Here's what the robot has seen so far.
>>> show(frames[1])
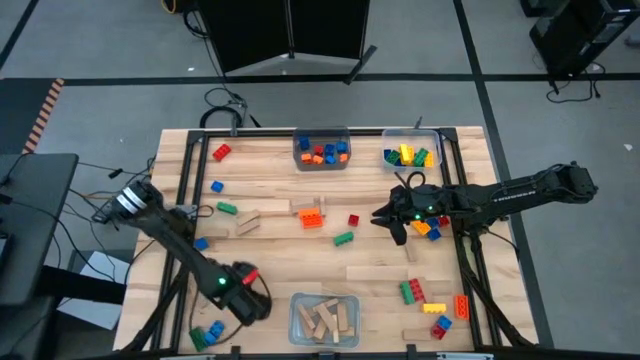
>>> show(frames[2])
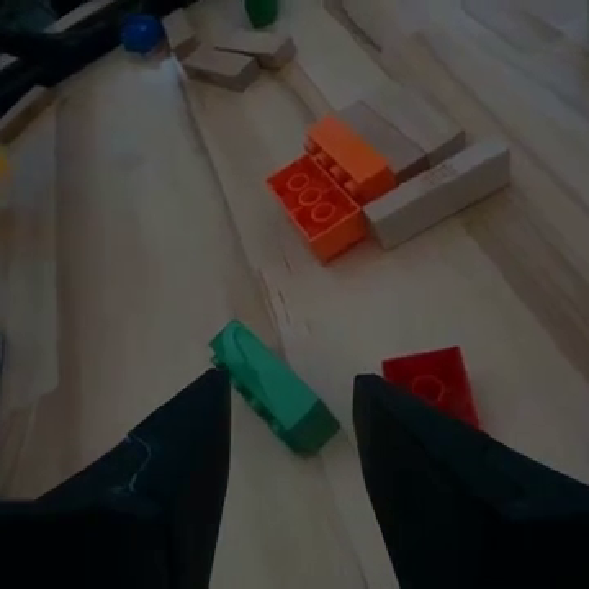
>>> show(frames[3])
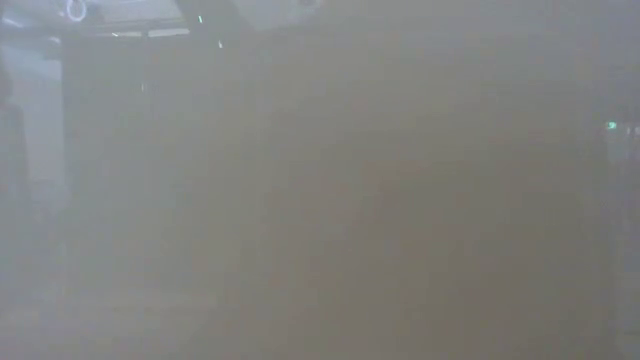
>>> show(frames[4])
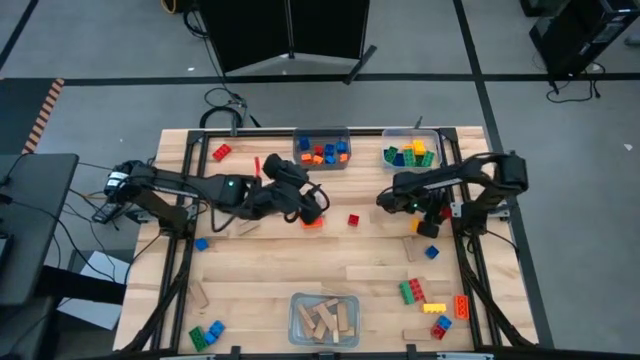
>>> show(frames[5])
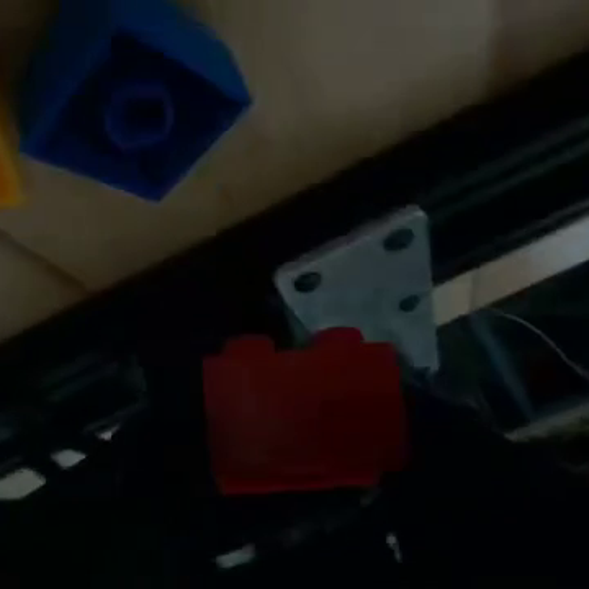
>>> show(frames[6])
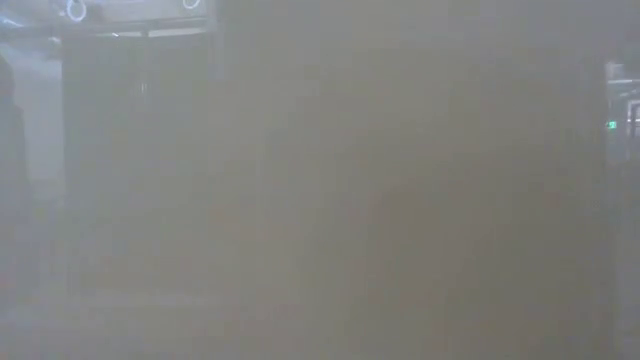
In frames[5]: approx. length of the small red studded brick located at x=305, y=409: 3cm.
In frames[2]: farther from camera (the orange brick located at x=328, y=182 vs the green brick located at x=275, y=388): The orange brick.
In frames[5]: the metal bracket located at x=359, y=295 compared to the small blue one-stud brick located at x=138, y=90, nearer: The small blue one-stud brick.
